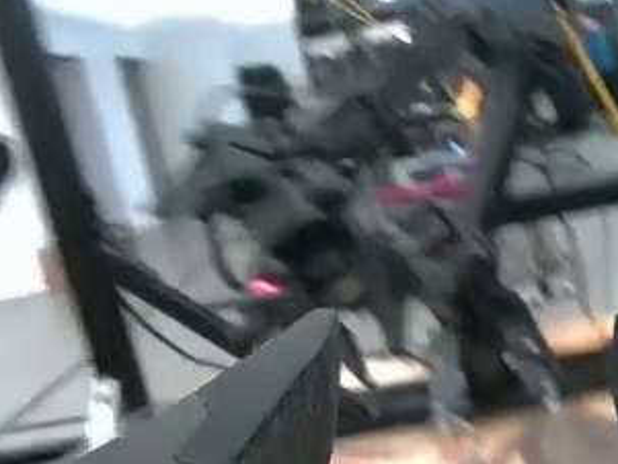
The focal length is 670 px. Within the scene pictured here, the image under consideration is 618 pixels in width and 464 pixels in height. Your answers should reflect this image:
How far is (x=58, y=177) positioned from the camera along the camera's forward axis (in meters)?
0.654

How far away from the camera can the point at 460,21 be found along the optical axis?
1.983 ft

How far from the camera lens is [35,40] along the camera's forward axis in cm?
64.2

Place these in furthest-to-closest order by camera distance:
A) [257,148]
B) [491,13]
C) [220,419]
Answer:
1. [491,13]
2. [257,148]
3. [220,419]

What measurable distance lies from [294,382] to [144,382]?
2.132 ft

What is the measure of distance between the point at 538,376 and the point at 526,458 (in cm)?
13.6

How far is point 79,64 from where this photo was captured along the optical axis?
5098 millimetres

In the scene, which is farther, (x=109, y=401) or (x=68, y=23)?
(x=68, y=23)

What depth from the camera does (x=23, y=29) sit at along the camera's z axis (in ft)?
2.096

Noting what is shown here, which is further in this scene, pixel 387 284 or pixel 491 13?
pixel 491 13

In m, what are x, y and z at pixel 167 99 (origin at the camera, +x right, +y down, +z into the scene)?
(-1.000, -0.966, 5.048)

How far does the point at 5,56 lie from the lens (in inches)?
25.16

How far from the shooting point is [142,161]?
5196 millimetres

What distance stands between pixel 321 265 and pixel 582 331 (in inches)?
16.13

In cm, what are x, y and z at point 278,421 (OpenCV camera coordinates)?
(-0.3, 2.0, 7.2)

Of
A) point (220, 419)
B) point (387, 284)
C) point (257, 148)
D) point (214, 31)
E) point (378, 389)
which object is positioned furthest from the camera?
point (214, 31)

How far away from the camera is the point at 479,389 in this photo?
0.644 meters

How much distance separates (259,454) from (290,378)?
0.53 inches

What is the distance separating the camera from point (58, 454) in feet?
2.452

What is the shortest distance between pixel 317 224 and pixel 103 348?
0.318m

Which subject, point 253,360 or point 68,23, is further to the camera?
point 68,23

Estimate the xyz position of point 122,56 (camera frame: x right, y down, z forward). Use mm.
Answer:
(-1316, -1271, 5048)
